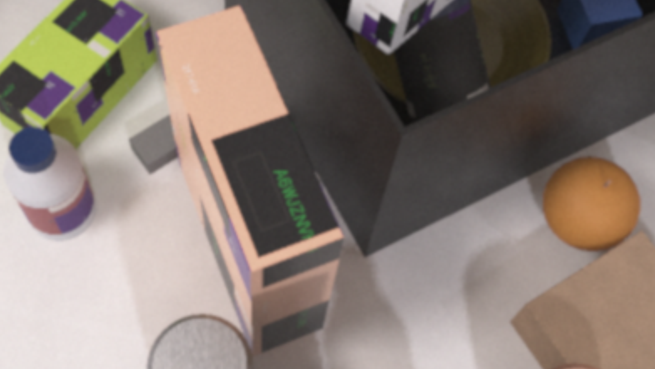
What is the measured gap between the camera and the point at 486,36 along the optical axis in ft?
2.73

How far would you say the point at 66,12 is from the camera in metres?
0.74

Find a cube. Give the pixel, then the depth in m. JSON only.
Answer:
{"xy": [595, 9], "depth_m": 0.799}

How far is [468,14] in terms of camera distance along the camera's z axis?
68.5cm

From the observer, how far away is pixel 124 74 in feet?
2.52

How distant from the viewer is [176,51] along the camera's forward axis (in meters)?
0.58

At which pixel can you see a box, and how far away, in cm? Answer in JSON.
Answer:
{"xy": [635, 334], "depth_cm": 68.7}
